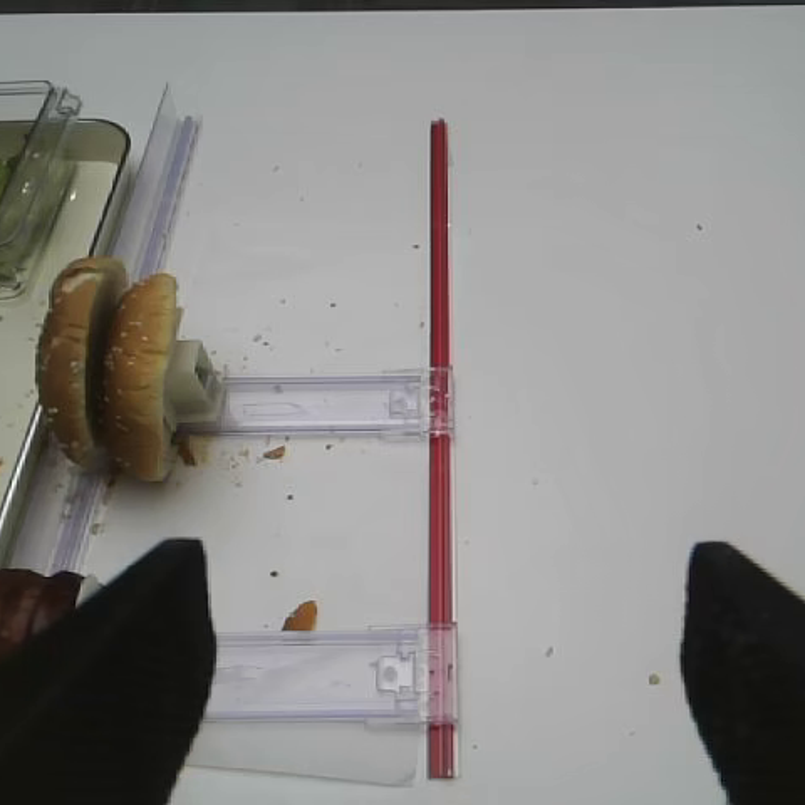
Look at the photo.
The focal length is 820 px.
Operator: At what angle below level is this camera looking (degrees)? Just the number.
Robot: 55
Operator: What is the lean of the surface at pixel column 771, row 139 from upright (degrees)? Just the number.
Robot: 90
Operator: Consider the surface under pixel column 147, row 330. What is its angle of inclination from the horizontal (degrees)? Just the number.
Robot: 14
